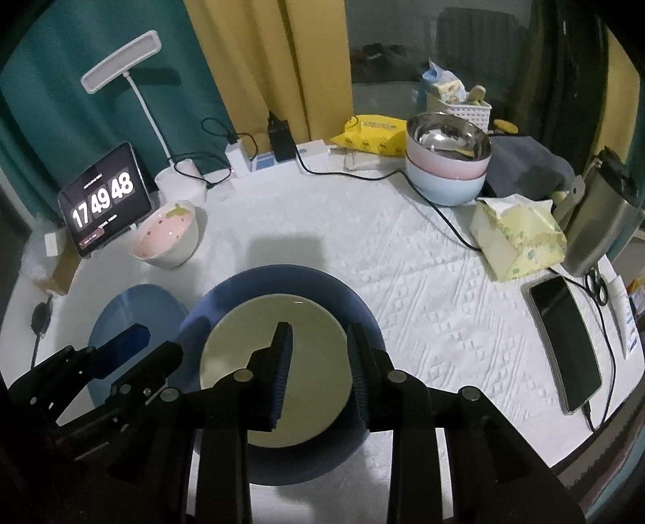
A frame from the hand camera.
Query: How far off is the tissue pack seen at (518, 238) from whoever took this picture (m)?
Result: 0.195 m
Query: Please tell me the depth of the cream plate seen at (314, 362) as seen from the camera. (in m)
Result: 0.168 m
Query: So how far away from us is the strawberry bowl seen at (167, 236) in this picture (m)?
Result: 0.360 m
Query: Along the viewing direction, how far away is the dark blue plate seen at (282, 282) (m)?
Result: 0.201 m
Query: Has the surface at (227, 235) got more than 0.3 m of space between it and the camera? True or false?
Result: true
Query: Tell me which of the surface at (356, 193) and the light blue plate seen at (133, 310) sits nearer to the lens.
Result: the light blue plate seen at (133, 310)
